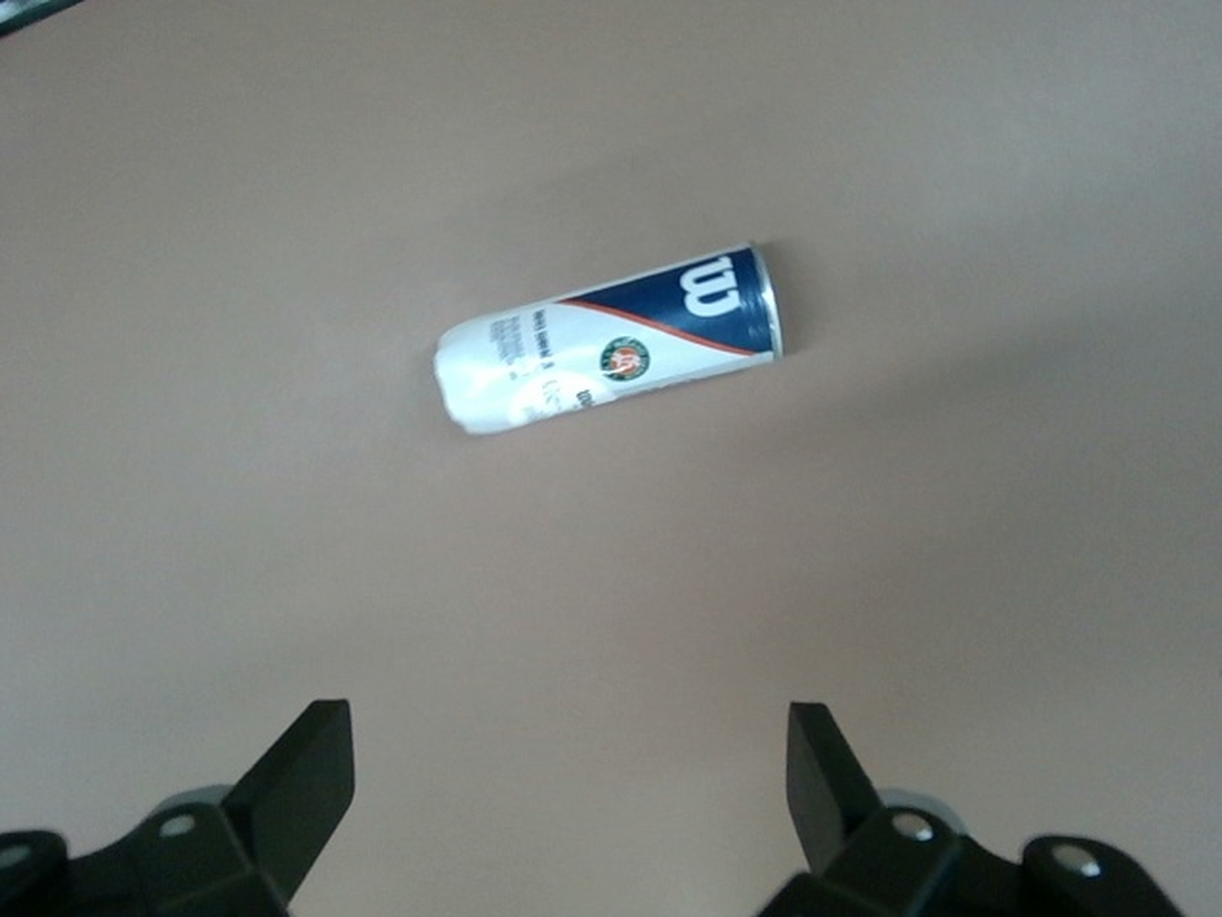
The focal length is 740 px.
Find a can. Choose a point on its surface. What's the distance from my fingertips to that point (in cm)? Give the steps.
Where the fingertips would meet: at (570, 746), depth ≈ 16.4 cm
Can: at (690, 319), depth ≈ 43.2 cm
Ahead = object depth - fingertip depth = 43.2 - 16.4 = 26.8 cm
Right of the fingertips ≈ 5.3 cm
Down from the fingertips ≈ -14.8 cm
Total distance = √(ahead² + right² + down²) = √(26.8² + 5.3² + (-14.8)²) = 31.1 cm
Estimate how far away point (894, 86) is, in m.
0.46
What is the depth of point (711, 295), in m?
0.43
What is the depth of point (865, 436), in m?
0.51
